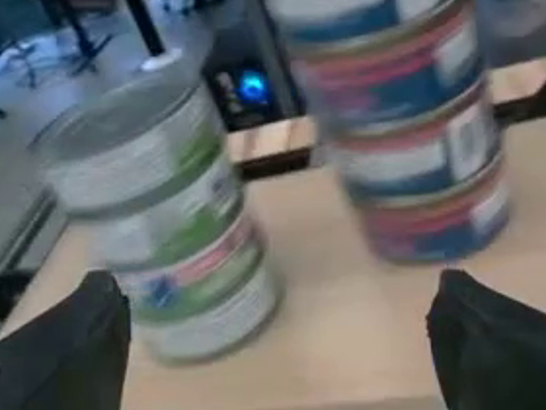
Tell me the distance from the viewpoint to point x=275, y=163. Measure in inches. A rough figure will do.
29 in from the camera.
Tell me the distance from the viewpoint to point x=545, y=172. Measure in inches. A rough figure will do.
14 in from the camera.
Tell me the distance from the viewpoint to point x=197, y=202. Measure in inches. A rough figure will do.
11 in from the camera.
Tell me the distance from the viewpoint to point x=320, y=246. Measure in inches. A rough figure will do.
14 in from the camera.
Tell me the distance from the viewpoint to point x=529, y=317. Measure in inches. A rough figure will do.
3 in from the camera.
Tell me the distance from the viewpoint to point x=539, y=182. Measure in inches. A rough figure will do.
14 in from the camera.
